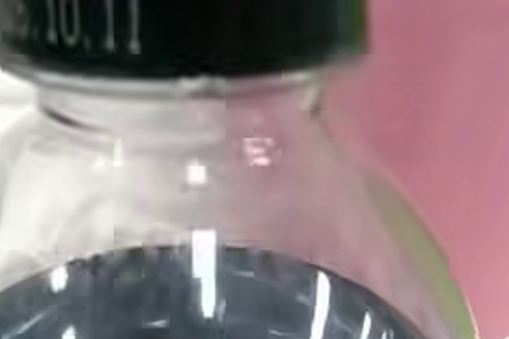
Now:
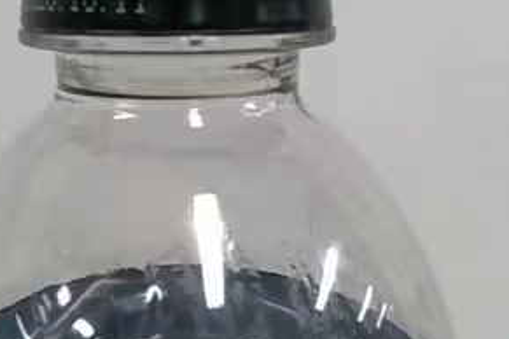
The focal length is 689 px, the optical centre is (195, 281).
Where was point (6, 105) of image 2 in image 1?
out of view
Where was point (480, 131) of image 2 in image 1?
out of view
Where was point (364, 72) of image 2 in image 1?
out of view
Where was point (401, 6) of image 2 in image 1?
out of view
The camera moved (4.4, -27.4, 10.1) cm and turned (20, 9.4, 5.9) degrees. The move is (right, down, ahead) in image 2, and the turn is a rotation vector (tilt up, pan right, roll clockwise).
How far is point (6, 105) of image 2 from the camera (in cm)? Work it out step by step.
Same point in image 1: out of view, so can't triangulate
Depth by eye ≈ 24.0 cm
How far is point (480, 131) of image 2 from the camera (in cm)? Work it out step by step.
Same point in image 1: out of view, so can't triangulate
Depth by eye ≈ 26.4 cm
